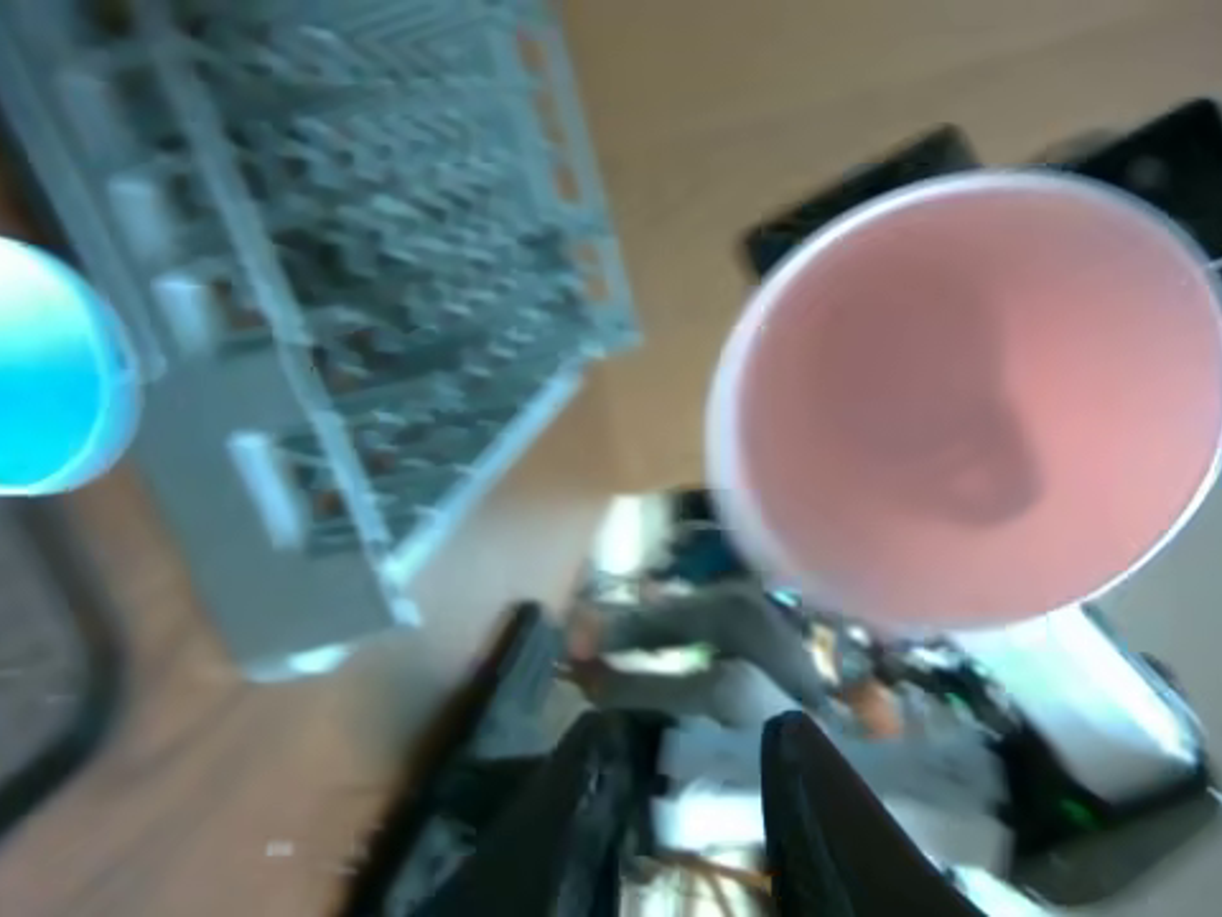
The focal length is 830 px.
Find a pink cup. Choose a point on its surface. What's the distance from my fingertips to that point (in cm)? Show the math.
Where the fingertips would meet: at (678, 752), depth ~ 9.5 cm
Pink cup: at (887, 467), depth ~ 15.8 cm
Ahead = object depth - fingertip depth = 15.8 - 9.5 = 6.3 cm
Right of the fingertips ~ 3.9 cm
Down from the fingertips ~ -3.2 cm
Total distance = sqrt(ahead**2 + right**2 + down**2) = sqrt(6.3**2 + 3.9**2 + (-3.2)**2) = 8.1 cm
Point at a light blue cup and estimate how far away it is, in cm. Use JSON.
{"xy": [3, 396], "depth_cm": 25.7}
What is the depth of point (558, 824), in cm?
8.1
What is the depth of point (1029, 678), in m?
0.401
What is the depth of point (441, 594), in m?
0.601
